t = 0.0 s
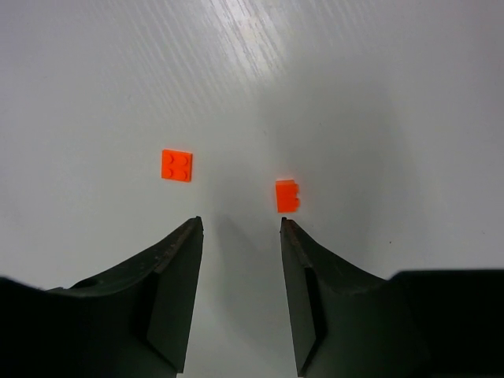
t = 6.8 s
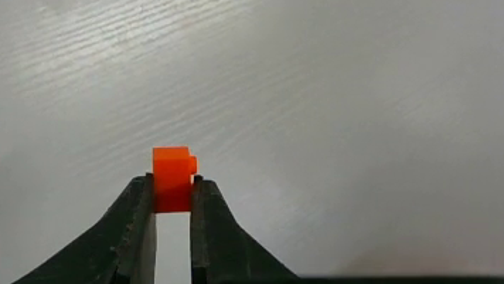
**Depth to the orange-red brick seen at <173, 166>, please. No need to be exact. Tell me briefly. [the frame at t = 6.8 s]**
Looks like 152 mm.

